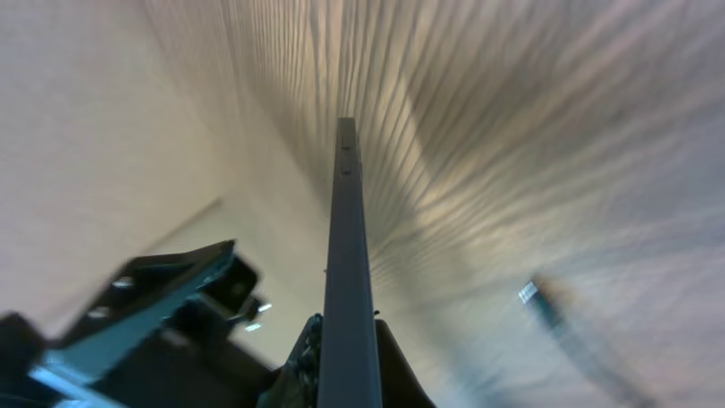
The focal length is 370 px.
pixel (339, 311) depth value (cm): 7
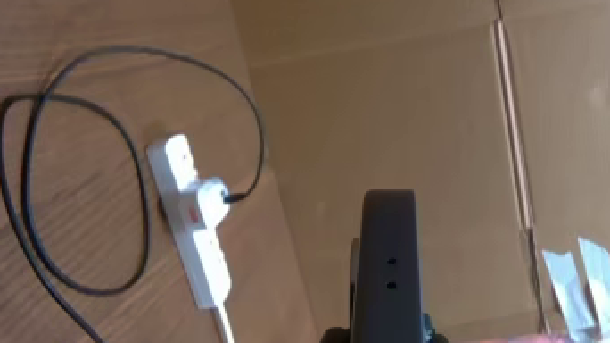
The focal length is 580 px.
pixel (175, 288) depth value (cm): 68
